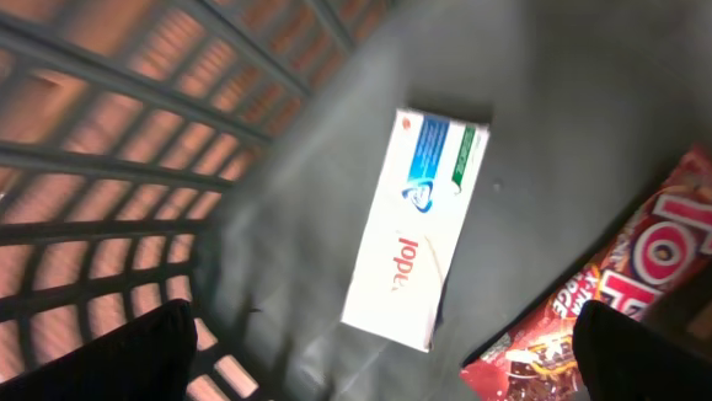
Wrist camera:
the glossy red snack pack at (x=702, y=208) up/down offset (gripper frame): Down: 3.1 cm.
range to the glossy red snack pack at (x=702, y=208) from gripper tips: 20.0 cm.
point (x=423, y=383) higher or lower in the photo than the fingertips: Lower.
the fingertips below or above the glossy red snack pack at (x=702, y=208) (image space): Below.
